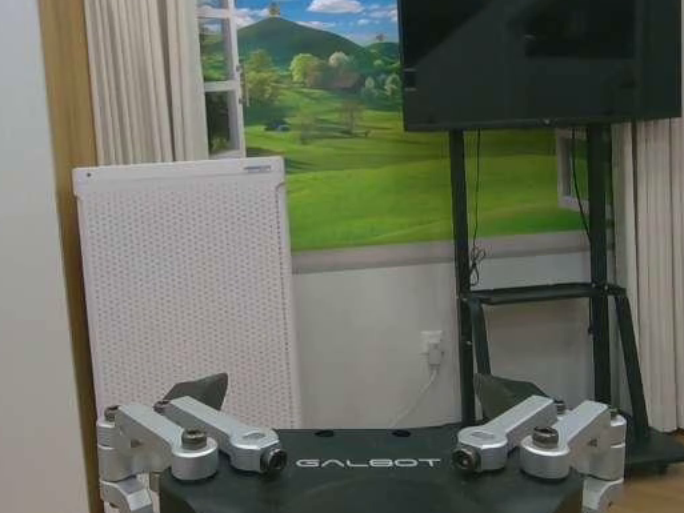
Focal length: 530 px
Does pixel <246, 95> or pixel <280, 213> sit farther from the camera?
Pixel <246, 95> is farther.
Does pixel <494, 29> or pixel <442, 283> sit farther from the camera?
Pixel <442, 283> is farther.
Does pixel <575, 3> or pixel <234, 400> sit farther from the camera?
Pixel <575, 3> is farther.
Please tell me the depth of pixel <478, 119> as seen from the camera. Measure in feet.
The camera is 5.6 feet from pixel <478, 119>.
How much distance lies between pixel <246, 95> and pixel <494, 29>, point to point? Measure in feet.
roughly 2.8 feet
